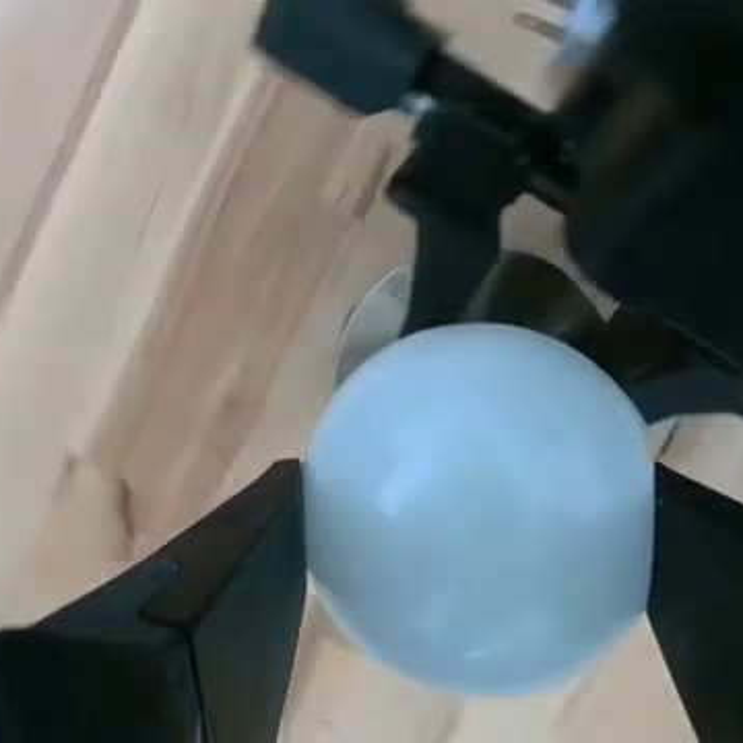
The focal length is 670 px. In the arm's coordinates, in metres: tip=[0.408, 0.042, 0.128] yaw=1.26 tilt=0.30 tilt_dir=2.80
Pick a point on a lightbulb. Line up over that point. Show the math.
Lightbulb: at (483, 473)
Spot straight below the gripper: (470, 490)
Error right in the picture: about 0.000 m
Error up in the picture: about 0.006 m
Picture right, in the arm's axes = (cos(yaw), sin(yaw)) = (cos(1.26), sin(1.26)) = (0.306, 0.952)
Picture up, in the arm's axes = (-sin(yaw), cos(yaw)) = (-0.952, 0.306)
Move = error right * picture right + error up * picture up = 0.000 * (0.306, 0.952) + 0.006 * (-0.952, 0.306) = (-0.006, 0.002) m
New position = tip + move = (0.408, 0.042) + (-0.006, 0.002) = (0.402, 0.044) m
Distance to move = sqrt((-0.006)^2 + 0.002^2) = 0.006 m
Lined up before moving (within 0.02 m)? 0.006 < 0.02, so yes
